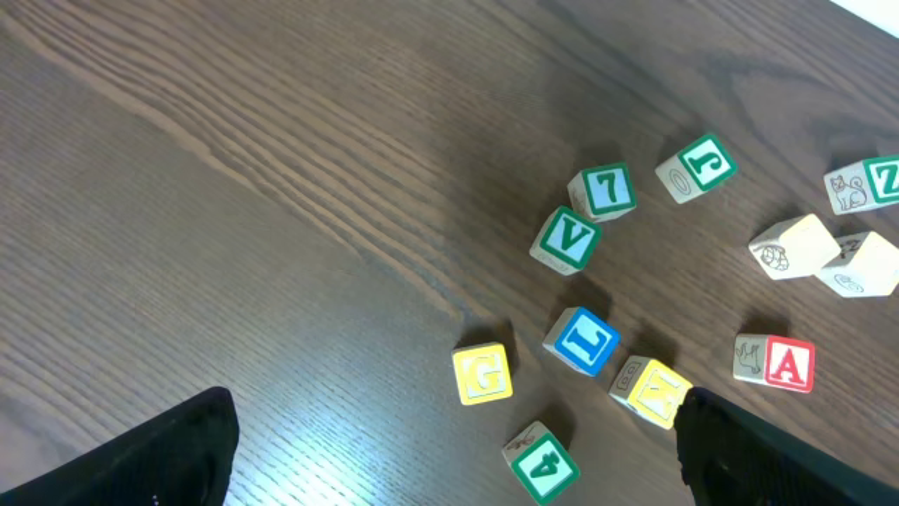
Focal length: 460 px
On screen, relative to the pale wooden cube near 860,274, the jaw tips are lower.
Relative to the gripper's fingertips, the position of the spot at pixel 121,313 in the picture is higher.
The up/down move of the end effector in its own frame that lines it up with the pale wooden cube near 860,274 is 0.063 metres down.
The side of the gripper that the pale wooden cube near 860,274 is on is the right.
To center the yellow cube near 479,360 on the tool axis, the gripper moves 0.016 metres right and 0.099 metres down.
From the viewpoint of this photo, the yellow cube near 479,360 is 0.263 metres away.
